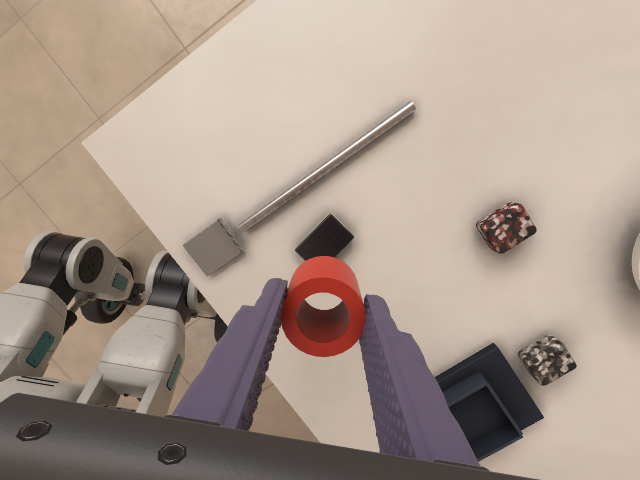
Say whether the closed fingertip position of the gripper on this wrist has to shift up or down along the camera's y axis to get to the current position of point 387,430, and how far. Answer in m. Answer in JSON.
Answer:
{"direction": "down", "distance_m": 0.022}

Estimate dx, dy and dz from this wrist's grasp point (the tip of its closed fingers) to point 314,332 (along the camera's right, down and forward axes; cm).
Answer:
(-0.5, 1.4, -0.4)

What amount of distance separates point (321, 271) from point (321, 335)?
0.118 ft

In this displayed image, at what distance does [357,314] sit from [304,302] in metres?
0.050

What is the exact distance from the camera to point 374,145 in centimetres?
31.1

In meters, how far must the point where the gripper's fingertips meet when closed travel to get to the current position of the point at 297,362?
0.172

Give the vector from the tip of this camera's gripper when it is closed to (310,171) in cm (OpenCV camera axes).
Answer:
(-1.0, -9.7, 11.2)

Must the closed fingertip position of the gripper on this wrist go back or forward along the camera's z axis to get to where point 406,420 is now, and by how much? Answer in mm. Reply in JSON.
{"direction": "back", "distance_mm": 104}

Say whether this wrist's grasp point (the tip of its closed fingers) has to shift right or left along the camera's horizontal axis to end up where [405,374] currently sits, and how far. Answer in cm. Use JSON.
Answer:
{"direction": "right", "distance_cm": 2.7}

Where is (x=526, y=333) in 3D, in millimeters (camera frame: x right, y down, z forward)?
(195, 88, 343)

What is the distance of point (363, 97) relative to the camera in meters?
0.304

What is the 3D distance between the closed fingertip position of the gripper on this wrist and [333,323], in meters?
0.014

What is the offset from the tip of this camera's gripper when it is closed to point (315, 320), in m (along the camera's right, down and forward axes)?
(-0.005, 0.010, 0.011)

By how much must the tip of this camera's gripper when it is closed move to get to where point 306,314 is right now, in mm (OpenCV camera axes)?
(-10, 7, 11)

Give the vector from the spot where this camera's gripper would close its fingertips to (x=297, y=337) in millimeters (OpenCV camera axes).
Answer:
(-14, 13, -15)

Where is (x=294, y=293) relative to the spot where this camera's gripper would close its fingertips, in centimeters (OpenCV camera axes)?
(-1.5, -1.0, -2.0)

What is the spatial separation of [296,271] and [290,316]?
39mm

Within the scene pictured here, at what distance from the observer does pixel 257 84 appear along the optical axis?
304mm

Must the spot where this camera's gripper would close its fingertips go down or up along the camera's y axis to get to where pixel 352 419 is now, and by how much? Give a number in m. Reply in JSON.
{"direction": "down", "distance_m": 0.143}

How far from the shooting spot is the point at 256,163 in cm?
31.7
